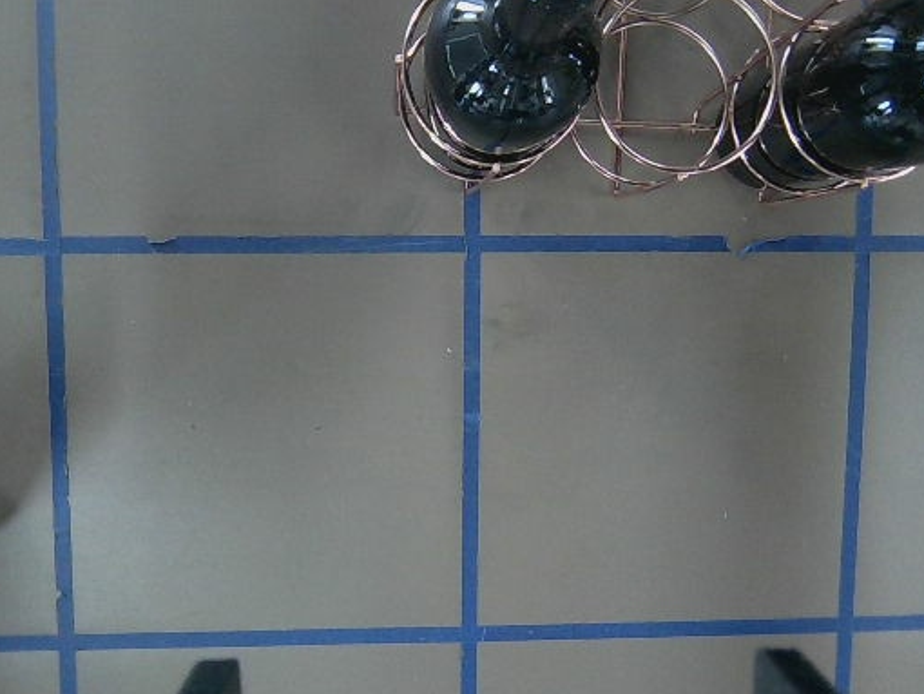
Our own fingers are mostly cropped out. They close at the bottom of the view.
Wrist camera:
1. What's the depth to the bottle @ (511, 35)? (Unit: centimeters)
28.9 cm
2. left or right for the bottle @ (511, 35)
right
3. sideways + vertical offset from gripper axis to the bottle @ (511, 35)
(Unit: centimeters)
1.6 cm right, 15.9 cm up
